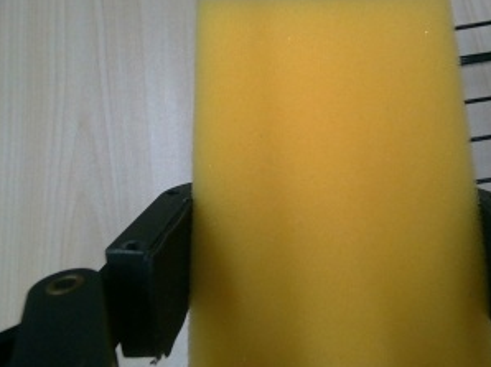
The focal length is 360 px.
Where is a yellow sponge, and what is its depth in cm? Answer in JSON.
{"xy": [338, 274], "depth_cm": 7.0}
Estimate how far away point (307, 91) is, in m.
0.076
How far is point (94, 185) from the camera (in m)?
0.190
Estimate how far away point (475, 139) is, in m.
0.185
